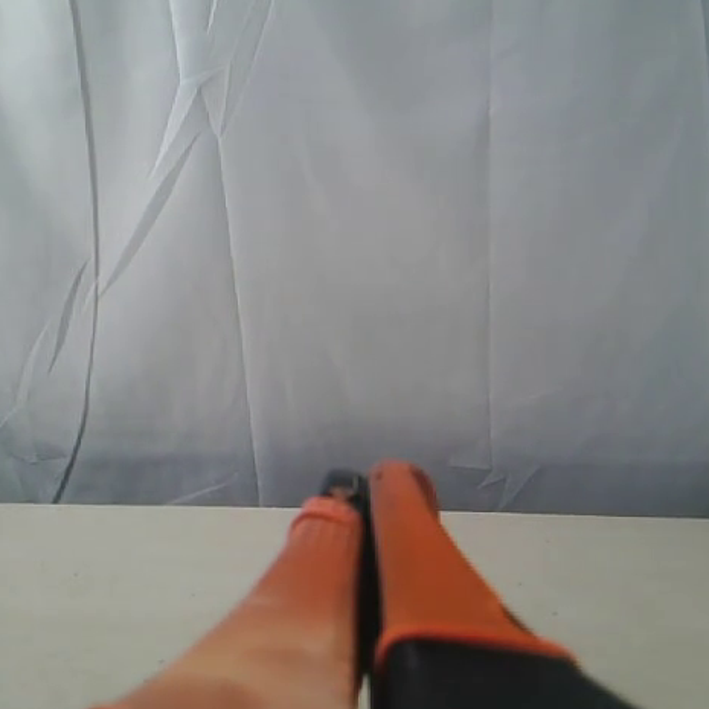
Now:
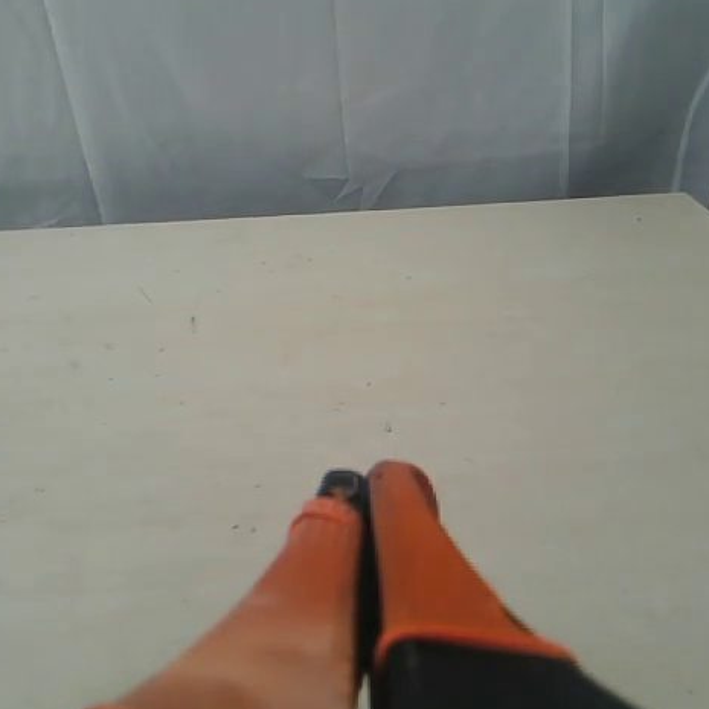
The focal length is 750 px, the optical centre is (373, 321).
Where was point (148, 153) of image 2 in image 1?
[307, 435]
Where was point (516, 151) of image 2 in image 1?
[664, 458]
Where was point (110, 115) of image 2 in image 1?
[279, 401]
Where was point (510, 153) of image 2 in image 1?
[658, 459]
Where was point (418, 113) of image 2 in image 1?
[564, 416]
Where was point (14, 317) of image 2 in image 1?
[176, 618]
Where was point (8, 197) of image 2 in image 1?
[180, 464]
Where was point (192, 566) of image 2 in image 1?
out of view
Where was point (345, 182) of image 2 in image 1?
[488, 472]
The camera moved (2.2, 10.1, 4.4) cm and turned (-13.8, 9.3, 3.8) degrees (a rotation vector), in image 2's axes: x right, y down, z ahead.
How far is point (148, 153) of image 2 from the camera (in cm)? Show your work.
Match in image 1: (307, 435)
Lens distortion: small
Corrected for the turn = (307, 435) rotated by (13.8, -9.3, -3.8) degrees = (184, 262)
Shift in y = 262 - 153 = 109 px
Pixels from centre = 262 - 321 = -59 px
Depth = (focal length * move down - pixels from centre * move ahead) / shift = (750 * 10.1 - (-59) * 4.4) / 109 = (7575 - (-259.6)) / 109 = 7834.6 / 109 = 71.9 cm
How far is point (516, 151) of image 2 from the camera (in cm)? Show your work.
Match in image 1: (664, 458)
Lens distortion: small
Corrected for the turn = (664, 458) rotated by (13.8, -9.3, -3.8) degrees = (530, 259)
Shift in y = 259 - 151 = 108 px
Pixels from centre = 259 - 321 = -62 px
Depth = (focal length * move down - pixels from centre * move ahead) / shift = (750 * 10.1 - (-62) * 4.4) / 108 = (7575 - (-272.8)) / 108 = 7847.8 / 108 = 72.7 cm
